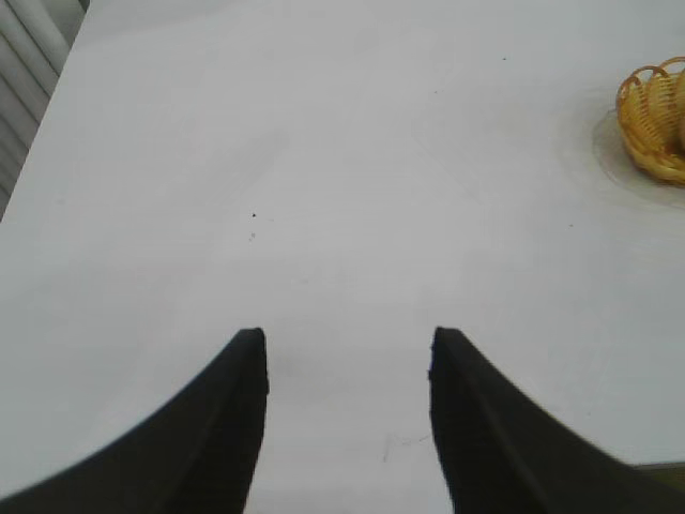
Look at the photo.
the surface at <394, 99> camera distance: 50 cm
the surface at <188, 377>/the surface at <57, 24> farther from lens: the surface at <57, 24>
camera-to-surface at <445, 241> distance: 41 cm
